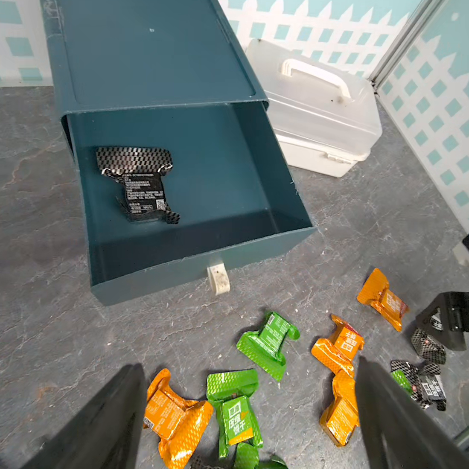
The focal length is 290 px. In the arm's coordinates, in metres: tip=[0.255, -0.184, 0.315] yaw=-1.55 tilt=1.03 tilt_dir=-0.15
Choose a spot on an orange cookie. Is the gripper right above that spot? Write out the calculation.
Orange cookie: at (175, 415)
Where the gripper would land: (179, 398)
Gap right in the image: about -0.003 m
Gap up in the image: about -0.016 m
Image right, in the arm's axes = (cos(yaw), sin(yaw)) = (cos(-1.55), sin(-1.55)) = (0.021, -1.000)
Image up, in the arm's axes = (-sin(yaw), cos(yaw)) = (1.000, 0.021)
Move = gap right * image right + gap up * image up = -0.003 * (0.021, -1.000) + (-0.016) * (1.000, 0.021) = (-0.016, 0.003) m
Goal = tip + move = (0.255, -0.184) + (-0.016, 0.003) = (0.239, -0.181) m
Distance to move = sqrt((-0.016)^2 + 0.003^2) = 0.016 m
Lined up (within 0.02 m)? 0.016 < 0.02, so yes
